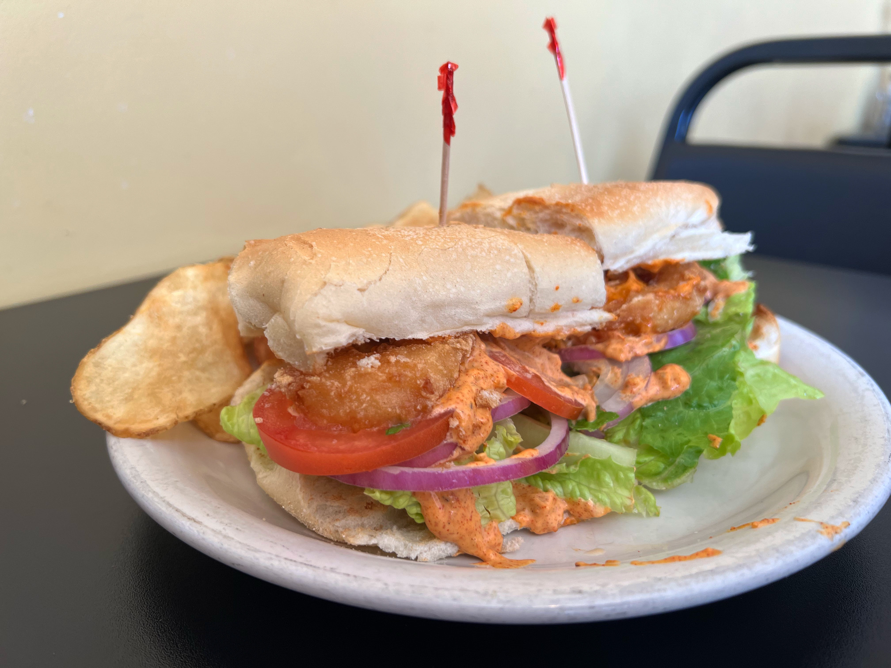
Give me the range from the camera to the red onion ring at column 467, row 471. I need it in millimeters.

237 millimeters

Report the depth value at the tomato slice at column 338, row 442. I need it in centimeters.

22.6 centimeters

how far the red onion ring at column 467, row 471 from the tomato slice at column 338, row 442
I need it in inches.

1.4 inches

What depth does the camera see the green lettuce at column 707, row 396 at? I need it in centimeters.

28.5 centimeters

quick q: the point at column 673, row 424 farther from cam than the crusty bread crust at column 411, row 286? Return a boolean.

True

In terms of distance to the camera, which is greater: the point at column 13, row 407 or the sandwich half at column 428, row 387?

The point at column 13, row 407

